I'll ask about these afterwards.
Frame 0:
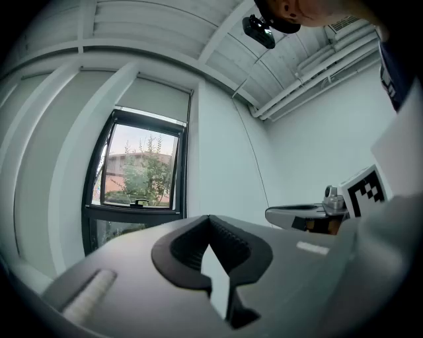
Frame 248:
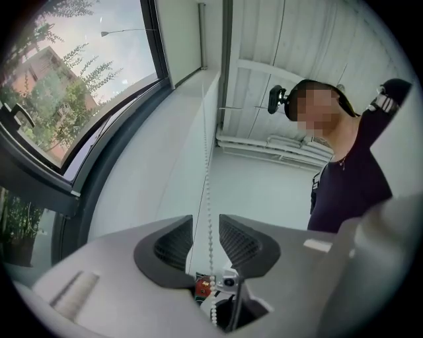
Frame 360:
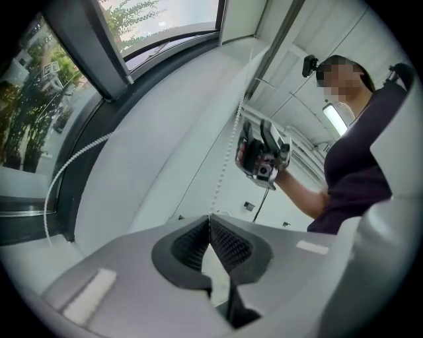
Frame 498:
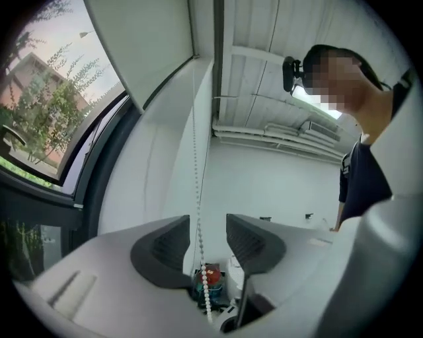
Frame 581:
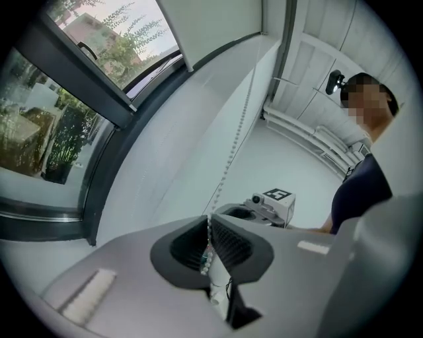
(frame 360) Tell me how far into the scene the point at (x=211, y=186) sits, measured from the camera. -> 177cm
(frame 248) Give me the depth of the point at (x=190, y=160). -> 41cm
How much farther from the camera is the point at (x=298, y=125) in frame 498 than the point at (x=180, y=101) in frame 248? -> 125cm
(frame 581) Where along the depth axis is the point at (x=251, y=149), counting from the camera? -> 178cm
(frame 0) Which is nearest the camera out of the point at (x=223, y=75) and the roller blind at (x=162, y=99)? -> the roller blind at (x=162, y=99)
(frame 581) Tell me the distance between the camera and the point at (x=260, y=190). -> 159cm
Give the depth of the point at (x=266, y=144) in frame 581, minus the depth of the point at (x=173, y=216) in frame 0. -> 104cm
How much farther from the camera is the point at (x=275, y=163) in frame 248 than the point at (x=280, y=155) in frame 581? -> 44cm
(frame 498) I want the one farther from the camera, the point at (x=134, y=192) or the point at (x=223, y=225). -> the point at (x=223, y=225)
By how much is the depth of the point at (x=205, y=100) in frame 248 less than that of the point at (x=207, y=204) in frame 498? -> 119cm
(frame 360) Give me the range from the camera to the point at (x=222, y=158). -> 189cm
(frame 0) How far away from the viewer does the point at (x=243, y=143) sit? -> 107cm
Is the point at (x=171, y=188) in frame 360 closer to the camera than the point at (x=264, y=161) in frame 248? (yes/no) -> yes
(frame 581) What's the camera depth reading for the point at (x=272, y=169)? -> 163cm
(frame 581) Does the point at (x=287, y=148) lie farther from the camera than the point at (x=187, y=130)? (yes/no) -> yes
